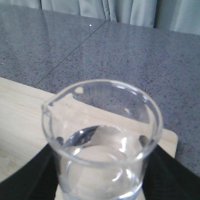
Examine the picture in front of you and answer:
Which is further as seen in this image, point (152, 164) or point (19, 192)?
point (152, 164)

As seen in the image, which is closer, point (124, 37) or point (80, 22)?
point (124, 37)

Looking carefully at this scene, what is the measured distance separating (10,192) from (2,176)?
0.149 metres

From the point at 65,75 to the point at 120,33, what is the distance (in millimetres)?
193

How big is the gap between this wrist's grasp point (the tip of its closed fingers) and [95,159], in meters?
0.011

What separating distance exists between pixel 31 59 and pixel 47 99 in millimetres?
146

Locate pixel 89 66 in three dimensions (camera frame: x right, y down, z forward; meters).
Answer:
(-0.019, -0.059, 0.362)

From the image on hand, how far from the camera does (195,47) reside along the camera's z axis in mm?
414

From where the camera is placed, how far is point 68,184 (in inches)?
3.82

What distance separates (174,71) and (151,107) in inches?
3.28

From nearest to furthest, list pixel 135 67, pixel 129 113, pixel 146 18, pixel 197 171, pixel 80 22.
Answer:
pixel 129 113
pixel 197 171
pixel 135 67
pixel 146 18
pixel 80 22

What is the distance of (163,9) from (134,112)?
1.430 ft

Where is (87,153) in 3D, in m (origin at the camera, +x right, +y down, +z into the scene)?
(-0.008, 0.033, 0.128)

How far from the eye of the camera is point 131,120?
12.0 cm

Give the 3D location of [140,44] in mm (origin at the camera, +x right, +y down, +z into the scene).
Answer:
(84, -117, 425)

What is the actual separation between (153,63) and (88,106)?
291mm

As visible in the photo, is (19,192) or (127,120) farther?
(127,120)

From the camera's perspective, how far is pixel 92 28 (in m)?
0.483

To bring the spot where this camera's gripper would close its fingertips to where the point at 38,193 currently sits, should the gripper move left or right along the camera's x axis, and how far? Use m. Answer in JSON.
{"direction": "left", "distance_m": 0.024}

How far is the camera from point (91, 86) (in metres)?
0.102

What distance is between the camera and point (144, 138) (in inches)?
4.29

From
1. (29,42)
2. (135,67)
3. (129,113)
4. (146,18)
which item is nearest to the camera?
(129,113)

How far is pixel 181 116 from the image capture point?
0.274m

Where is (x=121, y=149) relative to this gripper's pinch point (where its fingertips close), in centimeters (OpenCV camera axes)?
(1.1, 0.1, 0.8)

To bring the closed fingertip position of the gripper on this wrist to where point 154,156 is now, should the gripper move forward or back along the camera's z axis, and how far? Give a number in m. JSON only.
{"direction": "back", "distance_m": 0.028}

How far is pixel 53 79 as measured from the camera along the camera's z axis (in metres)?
0.335

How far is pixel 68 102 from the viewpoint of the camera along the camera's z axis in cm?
10.2
